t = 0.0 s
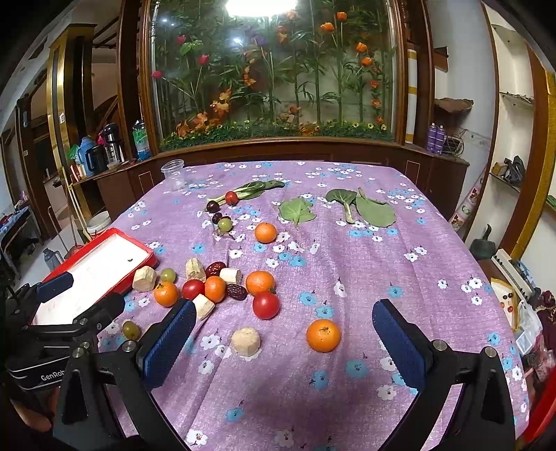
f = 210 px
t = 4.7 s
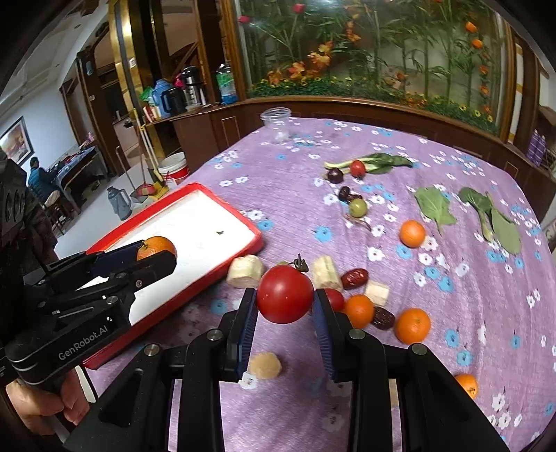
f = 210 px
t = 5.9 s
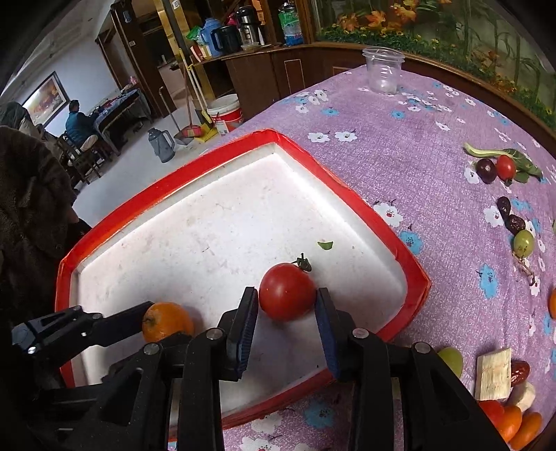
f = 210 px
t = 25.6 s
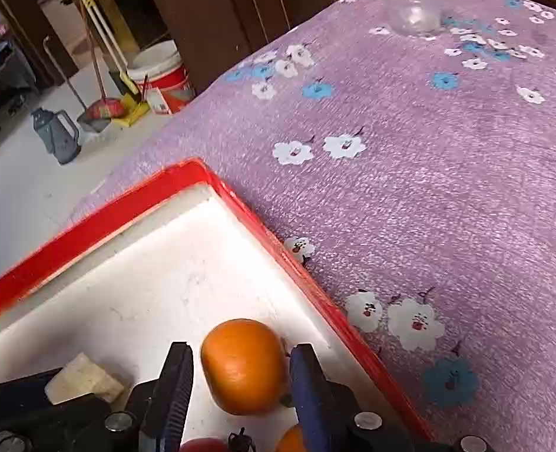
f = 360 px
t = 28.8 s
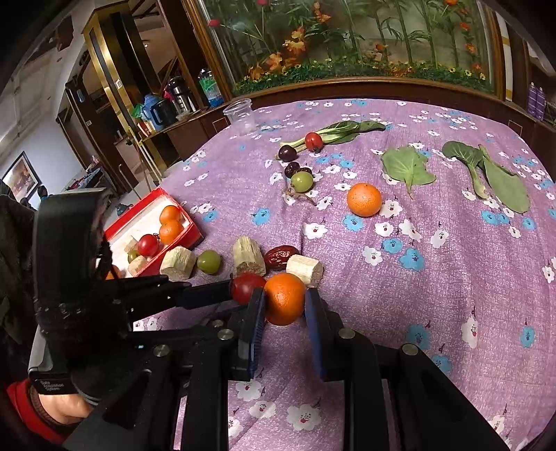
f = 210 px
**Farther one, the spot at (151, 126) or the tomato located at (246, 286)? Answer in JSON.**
{"estimate": "spot at (151, 126)"}

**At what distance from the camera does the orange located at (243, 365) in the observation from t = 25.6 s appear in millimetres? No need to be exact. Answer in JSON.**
{"estimate_mm": 111}

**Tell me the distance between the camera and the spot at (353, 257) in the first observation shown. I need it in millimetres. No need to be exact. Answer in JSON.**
{"estimate_mm": 327}

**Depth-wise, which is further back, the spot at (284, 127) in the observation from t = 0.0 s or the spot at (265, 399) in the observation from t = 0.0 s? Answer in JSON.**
{"estimate": "spot at (284, 127) in the observation from t = 0.0 s"}

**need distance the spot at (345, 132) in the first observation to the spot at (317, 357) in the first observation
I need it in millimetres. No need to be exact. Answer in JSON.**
{"estimate_mm": 1432}

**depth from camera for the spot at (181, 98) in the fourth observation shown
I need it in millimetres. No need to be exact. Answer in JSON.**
{"estimate_mm": 1719}

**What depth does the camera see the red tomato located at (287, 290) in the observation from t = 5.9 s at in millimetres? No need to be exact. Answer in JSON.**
{"estimate_mm": 105}

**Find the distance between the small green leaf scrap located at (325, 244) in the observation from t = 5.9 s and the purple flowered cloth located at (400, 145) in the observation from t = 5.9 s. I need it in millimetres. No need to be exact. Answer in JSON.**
{"estimate_mm": 159}

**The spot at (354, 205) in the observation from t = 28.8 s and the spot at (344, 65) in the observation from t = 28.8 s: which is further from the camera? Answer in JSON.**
{"estimate": "spot at (344, 65) in the observation from t = 28.8 s"}

